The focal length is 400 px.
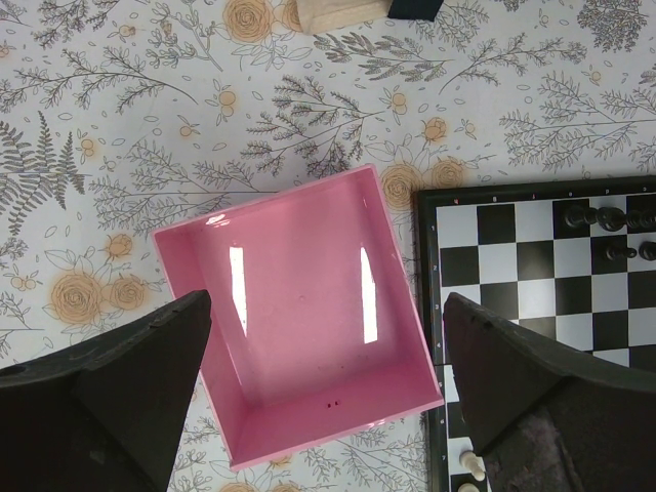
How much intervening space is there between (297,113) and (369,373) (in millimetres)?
221

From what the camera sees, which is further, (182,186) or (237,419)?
(182,186)

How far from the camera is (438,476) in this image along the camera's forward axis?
0.332 m

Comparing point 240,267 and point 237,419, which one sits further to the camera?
point 240,267

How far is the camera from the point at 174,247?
0.909ft

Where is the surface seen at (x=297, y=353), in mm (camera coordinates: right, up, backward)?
(-26, -85, -330)

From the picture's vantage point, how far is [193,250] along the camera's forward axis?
317 millimetres

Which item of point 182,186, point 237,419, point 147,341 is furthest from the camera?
point 182,186

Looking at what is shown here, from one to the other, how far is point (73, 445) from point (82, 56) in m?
0.335

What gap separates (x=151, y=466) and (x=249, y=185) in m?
0.245

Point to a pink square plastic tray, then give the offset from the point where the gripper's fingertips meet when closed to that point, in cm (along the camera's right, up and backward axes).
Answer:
(288, 380), offset (-3.2, -8.9, -18.2)

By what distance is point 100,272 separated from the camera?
32.1 cm

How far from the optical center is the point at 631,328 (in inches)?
13.01

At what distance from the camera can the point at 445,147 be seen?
1.082 ft

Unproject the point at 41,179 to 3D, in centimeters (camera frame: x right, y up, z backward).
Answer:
(-22.9, 5.6, -31.4)

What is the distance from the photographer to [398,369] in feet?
1.068

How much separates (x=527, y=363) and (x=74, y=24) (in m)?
0.386

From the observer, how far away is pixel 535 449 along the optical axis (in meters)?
0.076
